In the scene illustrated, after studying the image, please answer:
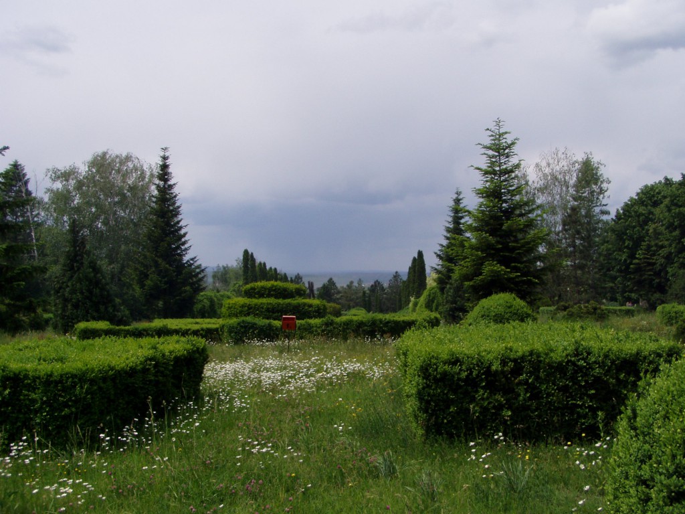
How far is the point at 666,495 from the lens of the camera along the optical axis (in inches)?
101

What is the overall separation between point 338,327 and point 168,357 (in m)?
9.10

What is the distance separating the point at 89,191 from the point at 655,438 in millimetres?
37941

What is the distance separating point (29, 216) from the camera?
1410 inches

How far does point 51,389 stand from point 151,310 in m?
28.4

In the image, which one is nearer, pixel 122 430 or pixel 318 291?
pixel 122 430

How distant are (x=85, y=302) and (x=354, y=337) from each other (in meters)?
11.2

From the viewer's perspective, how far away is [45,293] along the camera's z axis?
3309cm

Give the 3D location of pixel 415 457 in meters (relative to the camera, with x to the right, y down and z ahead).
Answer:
(0.72, 2.00, 4.70)

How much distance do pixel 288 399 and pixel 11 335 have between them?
15.5m

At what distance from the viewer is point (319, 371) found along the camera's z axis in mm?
9000

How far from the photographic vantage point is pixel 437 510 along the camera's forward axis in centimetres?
353

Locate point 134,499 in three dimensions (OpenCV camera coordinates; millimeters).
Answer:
(-1696, 1974, 3842)

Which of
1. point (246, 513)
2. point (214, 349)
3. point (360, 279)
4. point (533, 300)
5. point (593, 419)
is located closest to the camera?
point (246, 513)

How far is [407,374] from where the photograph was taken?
5465mm

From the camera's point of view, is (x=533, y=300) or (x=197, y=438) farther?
(x=533, y=300)

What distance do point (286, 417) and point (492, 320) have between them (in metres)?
5.93

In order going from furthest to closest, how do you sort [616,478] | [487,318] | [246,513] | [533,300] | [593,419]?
[533,300], [487,318], [593,419], [246,513], [616,478]

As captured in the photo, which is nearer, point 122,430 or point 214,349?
point 122,430

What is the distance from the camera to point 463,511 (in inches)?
137

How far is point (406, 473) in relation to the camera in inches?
166

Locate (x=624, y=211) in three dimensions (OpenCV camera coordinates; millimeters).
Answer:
(22479, -3653, 37625)

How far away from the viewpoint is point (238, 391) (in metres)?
7.56
